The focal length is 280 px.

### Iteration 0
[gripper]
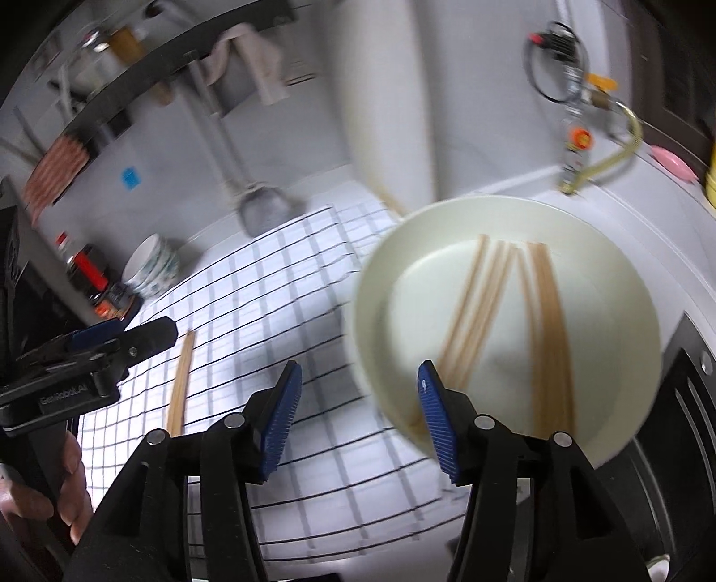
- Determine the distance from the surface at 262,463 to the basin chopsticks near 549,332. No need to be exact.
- 26 centimetres
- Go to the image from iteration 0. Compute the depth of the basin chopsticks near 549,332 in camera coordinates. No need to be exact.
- 22 centimetres

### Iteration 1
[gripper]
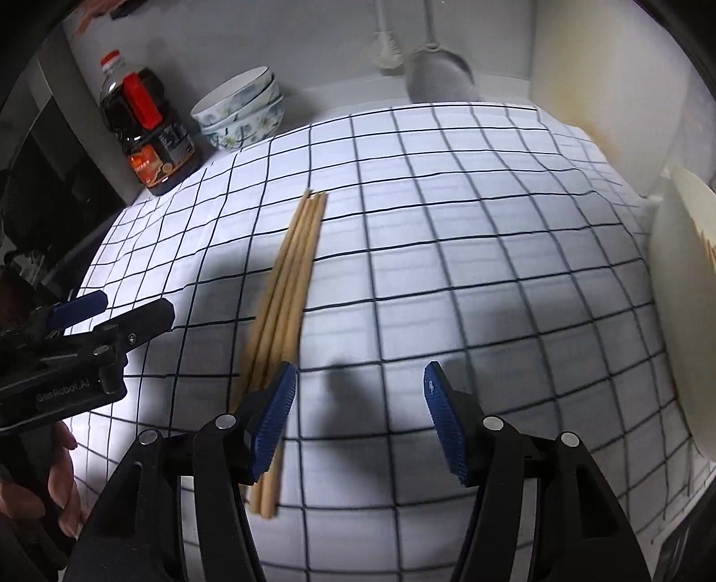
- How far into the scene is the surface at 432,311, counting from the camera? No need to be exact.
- 16 centimetres
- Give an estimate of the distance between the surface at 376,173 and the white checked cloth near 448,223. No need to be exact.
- 9 centimetres
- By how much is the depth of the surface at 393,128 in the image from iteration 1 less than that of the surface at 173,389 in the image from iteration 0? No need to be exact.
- 6 centimetres

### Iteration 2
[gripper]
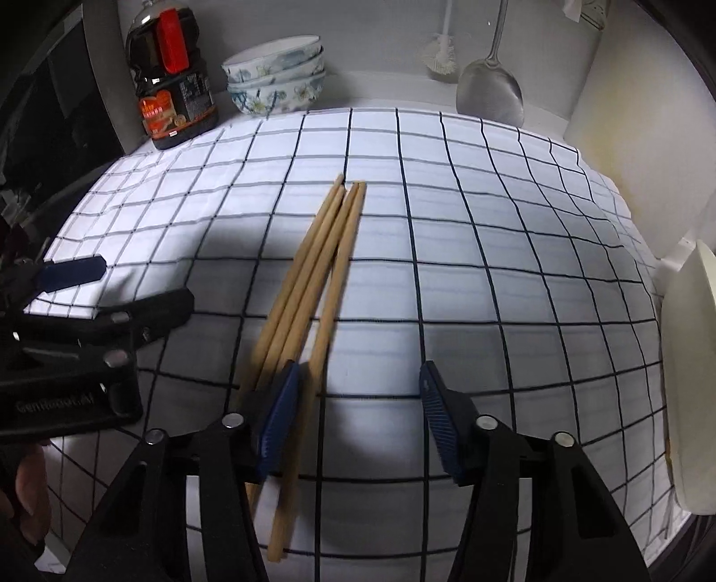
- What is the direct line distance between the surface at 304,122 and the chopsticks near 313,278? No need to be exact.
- 19 centimetres
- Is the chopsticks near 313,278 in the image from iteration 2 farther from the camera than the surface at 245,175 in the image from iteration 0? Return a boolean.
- false
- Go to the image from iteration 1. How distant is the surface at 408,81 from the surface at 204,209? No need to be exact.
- 29 centimetres
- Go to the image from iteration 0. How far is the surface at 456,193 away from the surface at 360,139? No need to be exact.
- 19 centimetres
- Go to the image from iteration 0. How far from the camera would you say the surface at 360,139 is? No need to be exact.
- 40 centimetres
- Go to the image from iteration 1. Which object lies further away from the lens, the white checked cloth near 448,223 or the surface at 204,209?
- the surface at 204,209
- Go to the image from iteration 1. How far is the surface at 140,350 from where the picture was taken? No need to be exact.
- 18 centimetres
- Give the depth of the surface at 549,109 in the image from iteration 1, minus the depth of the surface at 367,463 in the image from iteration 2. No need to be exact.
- 17 centimetres
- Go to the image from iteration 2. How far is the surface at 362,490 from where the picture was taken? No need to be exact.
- 10 centimetres
